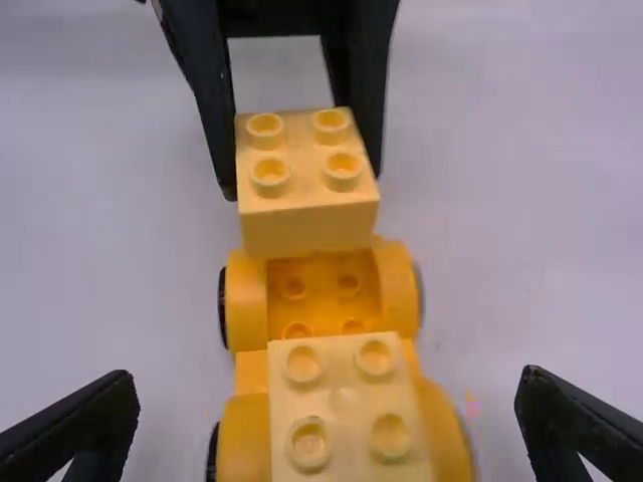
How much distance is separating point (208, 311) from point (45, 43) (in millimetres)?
245

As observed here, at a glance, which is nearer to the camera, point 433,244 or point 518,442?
point 518,442

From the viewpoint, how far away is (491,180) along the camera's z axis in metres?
0.19

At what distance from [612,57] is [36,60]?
1.285ft

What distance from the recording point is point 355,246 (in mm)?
102

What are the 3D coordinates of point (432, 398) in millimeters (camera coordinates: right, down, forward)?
(27, 37, 95)

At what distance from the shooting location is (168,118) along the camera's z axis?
0.21 m

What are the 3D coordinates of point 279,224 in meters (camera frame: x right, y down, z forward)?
(-0.010, -0.005, 0.092)

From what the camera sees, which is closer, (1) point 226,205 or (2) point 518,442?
(2) point 518,442

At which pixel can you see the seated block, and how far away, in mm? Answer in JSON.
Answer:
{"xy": [342, 397], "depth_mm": 87}

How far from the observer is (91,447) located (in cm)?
8.2

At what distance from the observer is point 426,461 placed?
0.08 meters

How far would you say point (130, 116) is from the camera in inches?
8.41

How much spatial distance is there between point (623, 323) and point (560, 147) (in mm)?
107

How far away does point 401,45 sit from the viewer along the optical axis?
28.0cm

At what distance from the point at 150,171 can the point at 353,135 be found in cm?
12.4

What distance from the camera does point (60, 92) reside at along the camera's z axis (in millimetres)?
225

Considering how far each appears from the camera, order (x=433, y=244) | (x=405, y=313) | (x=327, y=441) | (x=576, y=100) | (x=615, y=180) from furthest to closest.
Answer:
(x=576, y=100), (x=615, y=180), (x=433, y=244), (x=405, y=313), (x=327, y=441)
